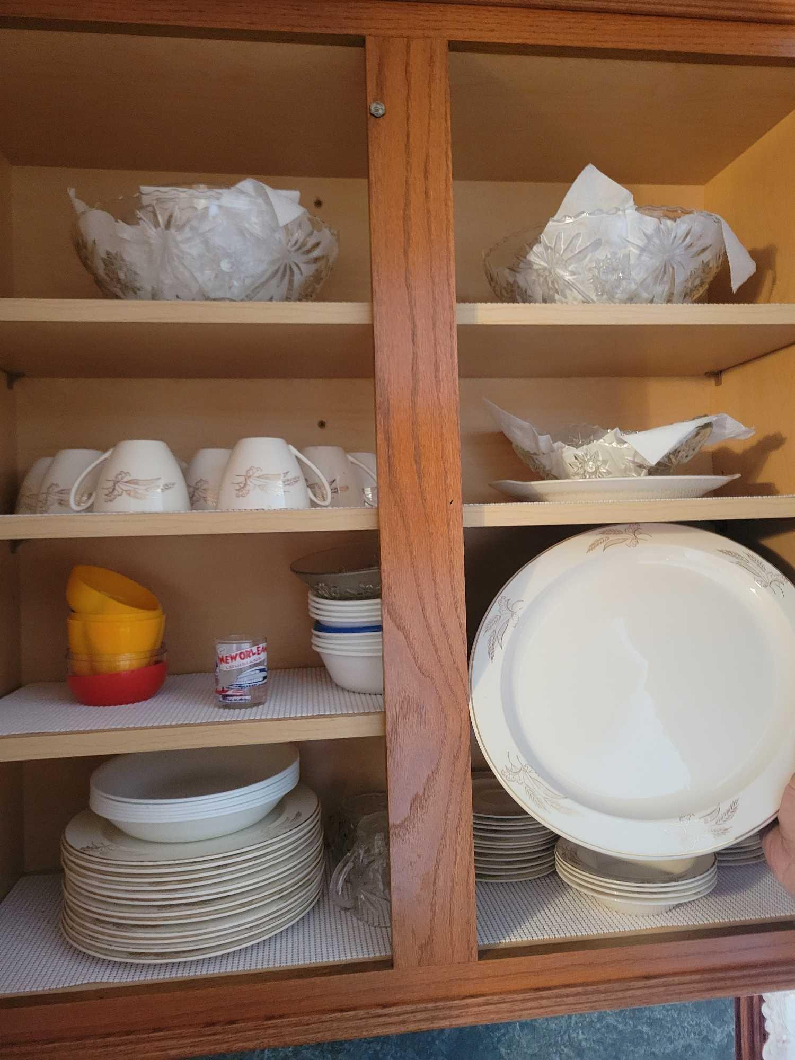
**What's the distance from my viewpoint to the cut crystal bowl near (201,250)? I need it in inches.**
43.2 in

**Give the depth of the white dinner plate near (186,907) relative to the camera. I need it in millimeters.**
1103 mm

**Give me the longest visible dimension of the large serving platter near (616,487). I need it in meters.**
0.256 m

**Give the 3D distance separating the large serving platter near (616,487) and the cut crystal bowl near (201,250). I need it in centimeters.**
48.6 cm

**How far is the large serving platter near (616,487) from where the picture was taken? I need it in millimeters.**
1142 mm

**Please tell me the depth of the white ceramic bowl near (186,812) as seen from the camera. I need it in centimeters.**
111.4 cm

